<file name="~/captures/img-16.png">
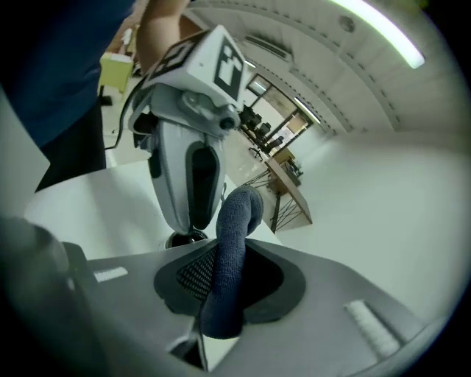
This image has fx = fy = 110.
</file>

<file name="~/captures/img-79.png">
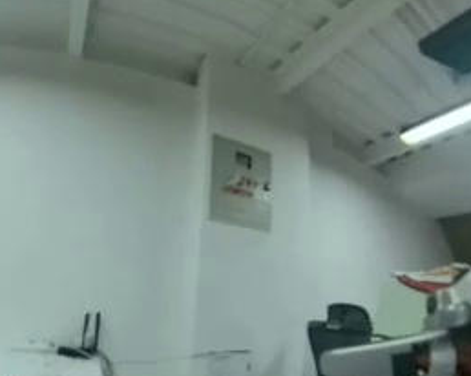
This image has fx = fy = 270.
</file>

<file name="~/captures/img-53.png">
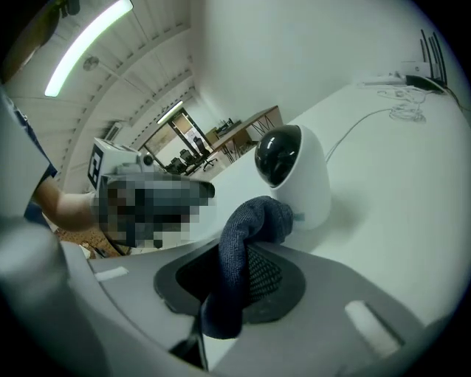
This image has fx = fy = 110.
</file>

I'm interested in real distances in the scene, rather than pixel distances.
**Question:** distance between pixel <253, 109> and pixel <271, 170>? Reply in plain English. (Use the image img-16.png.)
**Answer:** approx 13.2 ft

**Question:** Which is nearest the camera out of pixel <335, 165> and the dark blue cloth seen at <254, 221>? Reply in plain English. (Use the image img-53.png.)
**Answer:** The dark blue cloth seen at <254, 221> is the nearer one.

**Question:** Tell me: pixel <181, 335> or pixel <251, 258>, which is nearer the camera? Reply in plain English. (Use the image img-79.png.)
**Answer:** pixel <181, 335>

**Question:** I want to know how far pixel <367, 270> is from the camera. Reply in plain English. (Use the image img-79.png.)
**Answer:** Depth: 8.6 ft.

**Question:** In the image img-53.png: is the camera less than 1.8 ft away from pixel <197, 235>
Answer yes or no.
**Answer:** yes

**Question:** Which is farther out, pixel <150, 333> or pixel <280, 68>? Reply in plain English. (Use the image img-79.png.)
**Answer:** Pixel <280, 68> is the farther one.

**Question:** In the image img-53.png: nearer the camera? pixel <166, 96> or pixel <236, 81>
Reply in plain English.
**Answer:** Pixel <236, 81> is closer.

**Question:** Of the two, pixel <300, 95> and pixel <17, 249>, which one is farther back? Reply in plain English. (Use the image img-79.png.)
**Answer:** Pixel <300, 95>, I'd say.

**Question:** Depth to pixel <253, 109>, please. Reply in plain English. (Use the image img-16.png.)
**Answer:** Close to 13.2 ft.

